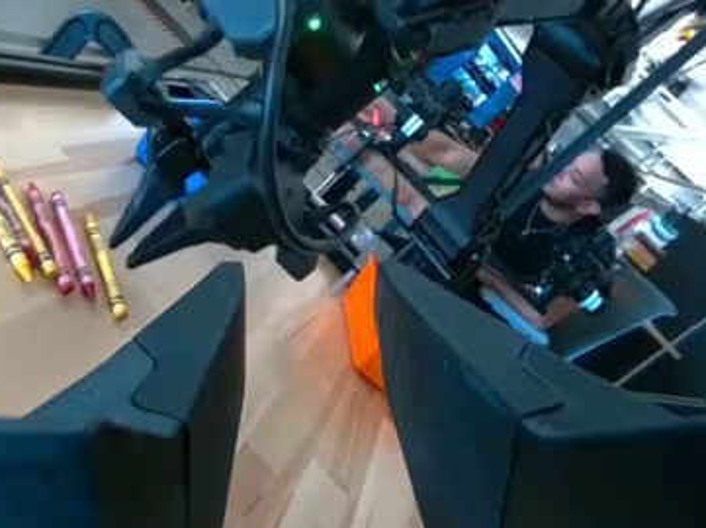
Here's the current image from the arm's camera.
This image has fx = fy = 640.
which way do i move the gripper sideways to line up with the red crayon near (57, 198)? left
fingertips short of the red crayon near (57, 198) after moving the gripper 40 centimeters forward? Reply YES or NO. NO.
